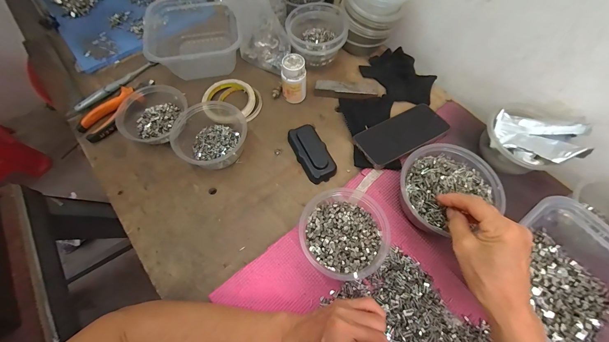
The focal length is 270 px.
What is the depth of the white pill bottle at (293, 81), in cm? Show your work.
Edge pixels: (293, 53), (293, 103)
Physical size ~ 9.3 cm
Size in the image = 103 - 53 = 50 px
Depth = focal length * physical size / size in the image = 270 * 9.3 / 50 = 50.2 cm
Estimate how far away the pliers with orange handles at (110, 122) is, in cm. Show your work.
Edge pixels: (79, 131), (154, 81)
Physical size ~ 16.6 cm
Size in the image = sqrt((154 - 79)**2 + (131 - 81)**2) = 90 px
Depth = focal length * physical size / size in the image = 270 * 16.6 / 90 = 49.8 cm
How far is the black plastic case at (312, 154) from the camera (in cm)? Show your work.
Edge pixels: (297, 127), (327, 181)
Physical size ~ 10.6 cm
Size in the image = sqrt((327 - 297)**2 + (181 - 127)**2) = 62 px
Depth = focal length * physical size / size in the image = 270 * 10.6 / 62 = 46.2 cm
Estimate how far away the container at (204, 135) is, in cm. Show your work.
Edge pixels: (169, 135), (246, 135)
Physical size ~ 13.2 cm
Size in the image = 246 - 169 = 77 px
Depth = focal length * physical size / size in the image = 270 * 13.2 / 77 = 46.3 cm
